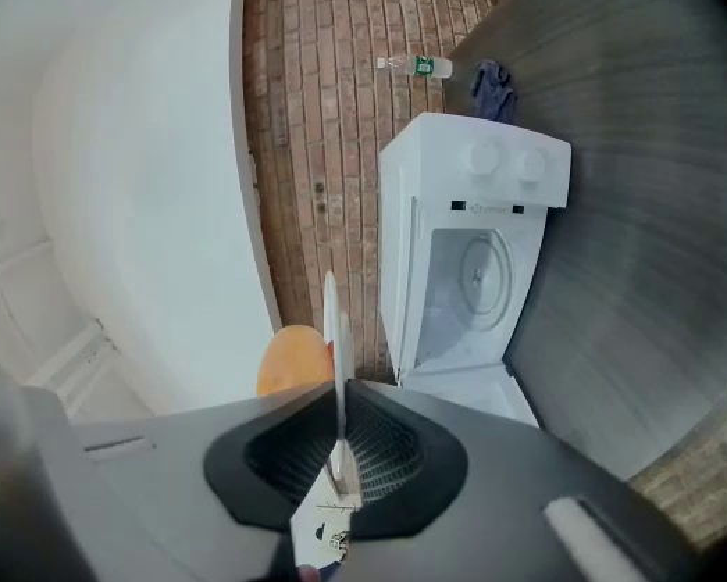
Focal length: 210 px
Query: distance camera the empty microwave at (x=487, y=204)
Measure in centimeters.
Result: 26.2
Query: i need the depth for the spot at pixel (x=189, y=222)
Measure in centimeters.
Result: 56.3
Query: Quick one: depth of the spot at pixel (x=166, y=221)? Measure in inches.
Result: 21.6
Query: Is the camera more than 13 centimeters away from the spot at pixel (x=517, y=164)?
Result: Yes
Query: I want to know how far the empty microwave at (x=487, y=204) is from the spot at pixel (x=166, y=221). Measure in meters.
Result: 0.935
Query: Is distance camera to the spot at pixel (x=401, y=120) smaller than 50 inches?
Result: Yes
